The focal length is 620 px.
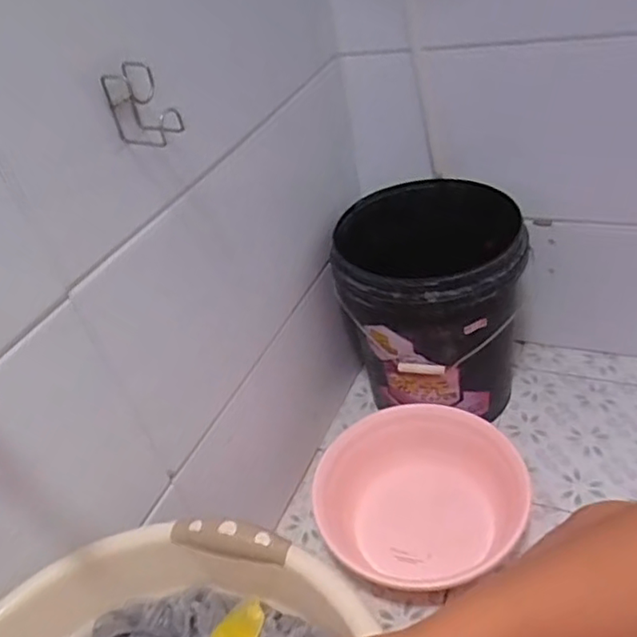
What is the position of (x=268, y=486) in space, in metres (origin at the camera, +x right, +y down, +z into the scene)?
(-0.092, 0.309, 1.145)

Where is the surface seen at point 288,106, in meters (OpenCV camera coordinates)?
(-0.063, -0.444, 1.309)

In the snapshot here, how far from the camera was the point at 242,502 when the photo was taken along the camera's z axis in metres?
1.097

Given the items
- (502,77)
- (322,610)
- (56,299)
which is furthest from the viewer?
(502,77)

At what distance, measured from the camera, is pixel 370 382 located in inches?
50.22

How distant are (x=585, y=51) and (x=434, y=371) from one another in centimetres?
53.3

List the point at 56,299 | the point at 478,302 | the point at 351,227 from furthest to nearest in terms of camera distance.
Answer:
the point at 351,227 → the point at 478,302 → the point at 56,299

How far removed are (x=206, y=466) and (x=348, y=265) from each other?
429 millimetres

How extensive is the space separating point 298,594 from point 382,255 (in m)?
0.778

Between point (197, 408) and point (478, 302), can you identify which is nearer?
point (478, 302)

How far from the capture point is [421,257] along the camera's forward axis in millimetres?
1204

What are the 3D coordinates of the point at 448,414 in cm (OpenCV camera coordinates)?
(22.2, 16.4, 106.3)

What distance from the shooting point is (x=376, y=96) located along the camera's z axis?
1.201m

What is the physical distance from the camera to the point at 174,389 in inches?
41.26

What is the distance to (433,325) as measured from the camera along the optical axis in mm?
973

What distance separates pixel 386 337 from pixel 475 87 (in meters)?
0.466

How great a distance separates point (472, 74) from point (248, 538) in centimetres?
85.0

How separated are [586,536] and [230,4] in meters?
1.290

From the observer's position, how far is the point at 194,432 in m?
1.063

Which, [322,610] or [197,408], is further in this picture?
[197,408]

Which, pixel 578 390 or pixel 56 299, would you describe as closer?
pixel 56 299

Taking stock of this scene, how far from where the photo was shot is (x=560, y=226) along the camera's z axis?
3.614 ft

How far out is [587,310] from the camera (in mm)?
1209
